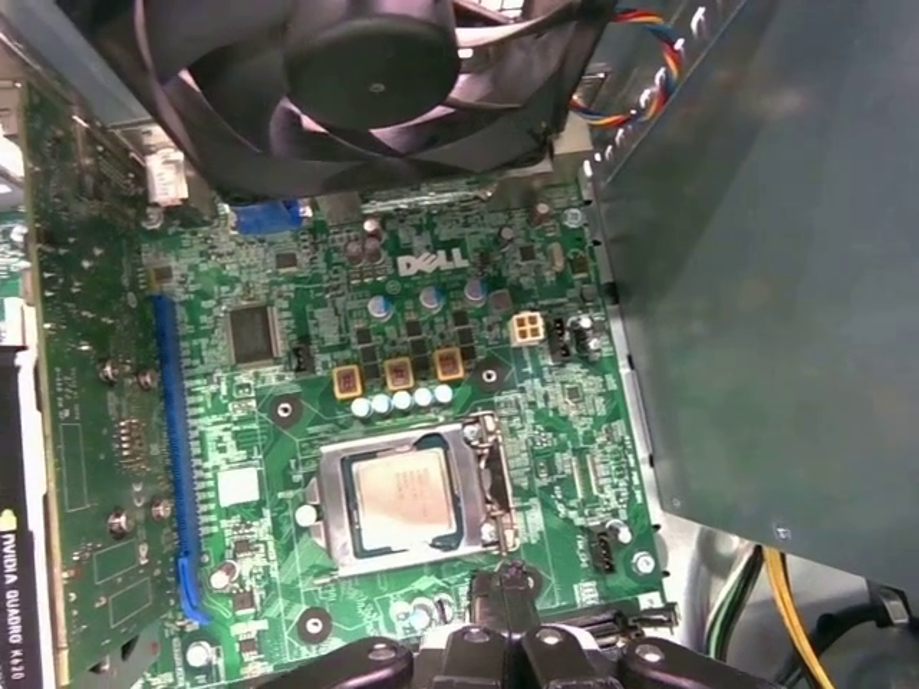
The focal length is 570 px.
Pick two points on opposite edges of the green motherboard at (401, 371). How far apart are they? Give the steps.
Actual size ≈ 17.9 cm
Edges: (43, 393), (616, 359)
Size in pixels = √((616 − 43)² + (393 − 359)²) = 574 px
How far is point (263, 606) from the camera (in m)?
0.195
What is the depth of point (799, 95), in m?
0.116
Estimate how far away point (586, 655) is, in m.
0.097
